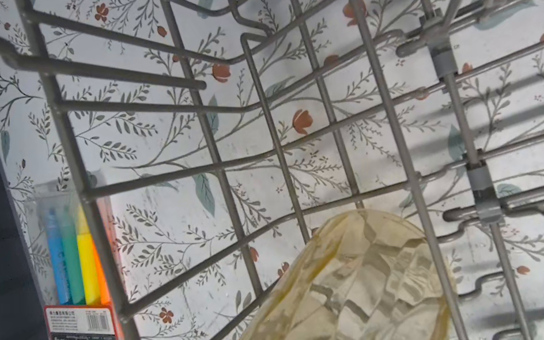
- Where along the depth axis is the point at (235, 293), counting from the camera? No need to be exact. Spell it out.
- Three hundred nine millimetres.
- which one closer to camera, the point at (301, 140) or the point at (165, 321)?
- The point at (301, 140).
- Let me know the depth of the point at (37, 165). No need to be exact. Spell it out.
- Three hundred ninety-nine millimetres.
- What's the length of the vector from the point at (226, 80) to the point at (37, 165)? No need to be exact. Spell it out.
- Two hundred thirty-one millimetres.
